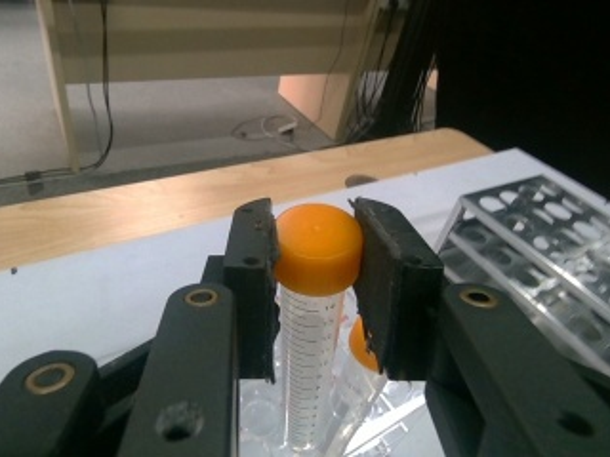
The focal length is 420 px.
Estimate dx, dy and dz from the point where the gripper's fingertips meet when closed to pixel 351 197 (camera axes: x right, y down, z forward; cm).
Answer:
(4.5, -3.3, 30.7)

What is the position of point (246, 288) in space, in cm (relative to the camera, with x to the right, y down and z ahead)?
(-1.1, 1.1, 7.6)

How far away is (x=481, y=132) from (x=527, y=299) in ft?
3.81

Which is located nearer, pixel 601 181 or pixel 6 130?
pixel 601 181

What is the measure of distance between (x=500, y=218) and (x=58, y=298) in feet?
1.01

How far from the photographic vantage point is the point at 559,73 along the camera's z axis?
108.0 centimetres

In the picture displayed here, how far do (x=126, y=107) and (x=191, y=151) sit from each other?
49.8 centimetres

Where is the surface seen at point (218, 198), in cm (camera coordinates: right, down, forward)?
(-8.7, -2.9, 40.7)

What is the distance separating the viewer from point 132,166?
154.0 cm

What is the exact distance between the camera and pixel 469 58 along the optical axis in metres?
1.30

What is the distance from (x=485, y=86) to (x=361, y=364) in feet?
4.41

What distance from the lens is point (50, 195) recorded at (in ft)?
4.37

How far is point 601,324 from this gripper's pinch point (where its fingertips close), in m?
0.25

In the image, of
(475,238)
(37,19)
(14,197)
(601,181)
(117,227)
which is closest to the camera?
(475,238)

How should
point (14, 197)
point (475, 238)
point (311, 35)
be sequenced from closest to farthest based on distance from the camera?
1. point (475, 238)
2. point (14, 197)
3. point (311, 35)

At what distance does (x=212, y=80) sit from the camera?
91.02 inches

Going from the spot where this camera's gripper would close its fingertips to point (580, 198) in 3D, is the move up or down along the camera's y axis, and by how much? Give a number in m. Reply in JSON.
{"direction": "up", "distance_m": 0.025}

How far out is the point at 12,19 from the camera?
100.87 inches

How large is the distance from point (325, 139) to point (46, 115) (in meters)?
1.25

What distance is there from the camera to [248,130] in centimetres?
193.0

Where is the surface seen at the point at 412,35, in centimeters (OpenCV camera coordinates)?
(34.3, -62.2, 136.0)

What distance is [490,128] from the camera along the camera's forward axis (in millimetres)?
1298

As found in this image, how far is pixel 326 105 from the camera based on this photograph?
1.92 m

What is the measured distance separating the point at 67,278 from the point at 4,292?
3.8 centimetres

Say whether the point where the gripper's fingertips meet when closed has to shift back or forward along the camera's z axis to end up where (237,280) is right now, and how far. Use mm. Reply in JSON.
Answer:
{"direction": "back", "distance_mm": 36}

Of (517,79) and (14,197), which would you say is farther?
(14,197)

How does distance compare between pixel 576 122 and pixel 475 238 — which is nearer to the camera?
pixel 475 238
